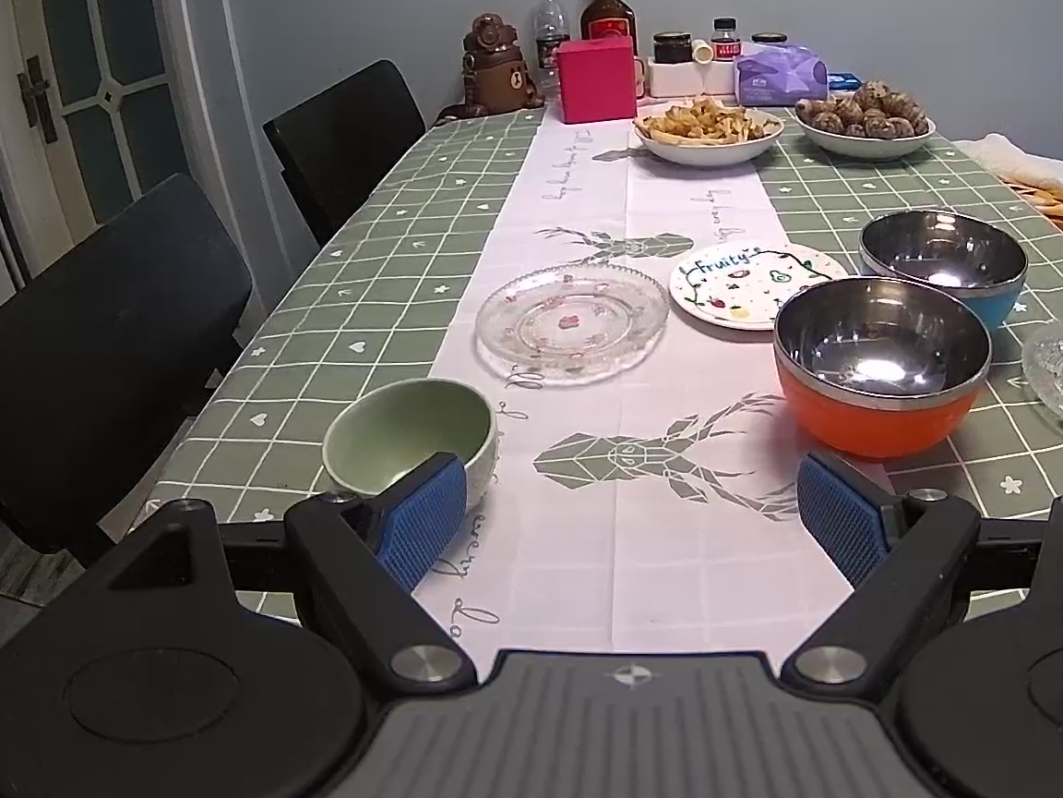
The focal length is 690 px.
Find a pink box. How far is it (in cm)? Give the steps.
Position in the image: (599, 89)
Edge pixels: (560, 83), (634, 75)
Size in the image = √((634 − 560)² + (83 − 75)²) = 74 px
True size ≈ 11.5 cm
Depth = focal length × true size / size in the image = 690 × 11.5 / 74 = 107.2 cm
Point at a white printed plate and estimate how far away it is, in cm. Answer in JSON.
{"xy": [737, 284], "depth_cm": 56.2}
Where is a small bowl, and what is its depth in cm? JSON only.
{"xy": [881, 364], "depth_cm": 39.9}
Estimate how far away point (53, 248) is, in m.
1.446
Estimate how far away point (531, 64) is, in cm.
121.0
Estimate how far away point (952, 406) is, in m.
0.325
